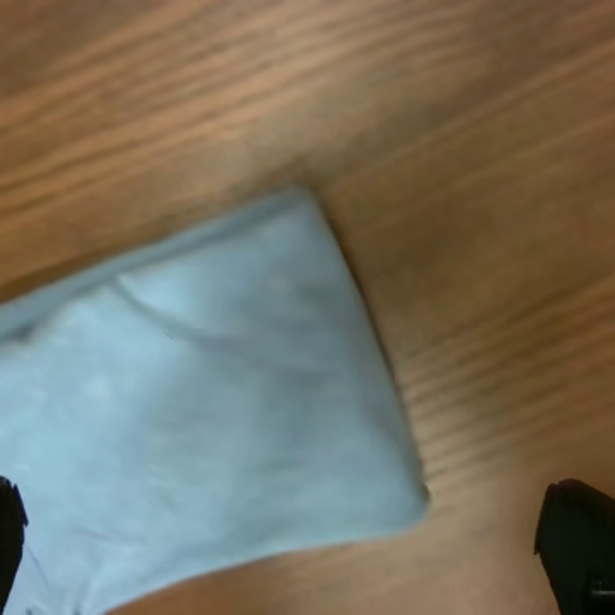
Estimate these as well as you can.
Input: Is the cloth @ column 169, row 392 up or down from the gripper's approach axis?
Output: Down.
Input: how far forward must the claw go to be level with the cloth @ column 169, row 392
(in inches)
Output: Around 4.4 inches.
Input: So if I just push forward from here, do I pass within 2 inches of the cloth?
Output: No.
